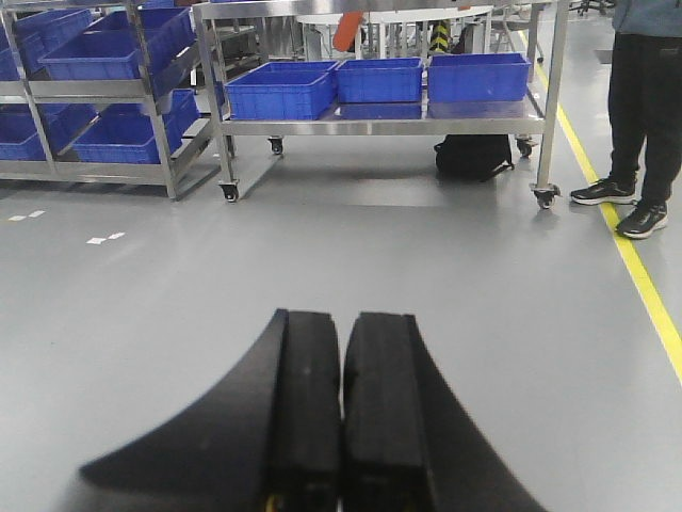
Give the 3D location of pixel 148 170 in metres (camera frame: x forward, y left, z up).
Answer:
(2.455, 0.825, 0.285)

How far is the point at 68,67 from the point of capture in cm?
234.3

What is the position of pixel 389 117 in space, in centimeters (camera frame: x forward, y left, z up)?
(223.0, -26.7, 48.2)

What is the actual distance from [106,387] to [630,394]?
1.327 metres

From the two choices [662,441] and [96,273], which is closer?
[662,441]

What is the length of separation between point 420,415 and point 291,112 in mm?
2287

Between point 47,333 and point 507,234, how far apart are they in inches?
64.10

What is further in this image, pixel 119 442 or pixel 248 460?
pixel 119 442

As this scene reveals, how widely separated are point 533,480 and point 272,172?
1991 mm

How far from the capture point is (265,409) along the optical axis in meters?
0.079

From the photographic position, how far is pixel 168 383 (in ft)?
4.614

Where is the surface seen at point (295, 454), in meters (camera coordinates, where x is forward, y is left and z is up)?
(0.076, 0.004, -0.032)

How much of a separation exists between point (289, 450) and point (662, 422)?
1420 mm

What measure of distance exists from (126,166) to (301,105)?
2.896ft

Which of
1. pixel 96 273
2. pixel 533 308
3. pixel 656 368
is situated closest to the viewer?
pixel 656 368

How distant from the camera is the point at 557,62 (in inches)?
76.36

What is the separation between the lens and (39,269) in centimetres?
198.9

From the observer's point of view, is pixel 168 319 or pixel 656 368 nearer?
pixel 656 368

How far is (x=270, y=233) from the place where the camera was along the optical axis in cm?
214.2

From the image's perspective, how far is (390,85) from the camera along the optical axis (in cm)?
246.2

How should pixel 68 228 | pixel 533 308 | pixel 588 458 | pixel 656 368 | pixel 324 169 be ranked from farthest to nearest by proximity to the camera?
pixel 324 169 → pixel 68 228 → pixel 533 308 → pixel 656 368 → pixel 588 458

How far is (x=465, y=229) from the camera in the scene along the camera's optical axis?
2070 millimetres

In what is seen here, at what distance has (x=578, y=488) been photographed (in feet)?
3.513
